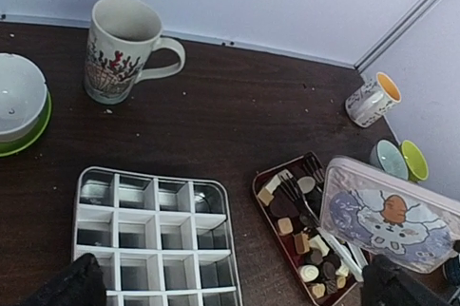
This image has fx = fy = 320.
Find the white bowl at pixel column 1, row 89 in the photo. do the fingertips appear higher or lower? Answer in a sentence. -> The fingertips are lower in the photo.
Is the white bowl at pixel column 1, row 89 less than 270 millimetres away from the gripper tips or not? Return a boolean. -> False
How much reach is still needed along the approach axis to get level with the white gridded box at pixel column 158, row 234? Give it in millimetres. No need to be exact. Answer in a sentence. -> Only counting the approach direction, the white gridded box is forward of the fingertip plane by 180 millimetres.
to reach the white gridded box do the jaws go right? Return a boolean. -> False
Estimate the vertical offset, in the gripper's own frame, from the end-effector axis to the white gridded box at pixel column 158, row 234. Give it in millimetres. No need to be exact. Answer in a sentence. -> The gripper's vertical error to the white gridded box at pixel column 158, row 234, expressed in its own frame, is 172 millimetres down.
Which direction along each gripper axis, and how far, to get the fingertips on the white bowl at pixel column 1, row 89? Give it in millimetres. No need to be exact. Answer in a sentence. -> Measured from the fingertips in the gripper's frame, the white bowl at pixel column 1, row 89 lies 301 millimetres left, 29 millimetres down and 258 millimetres forward.
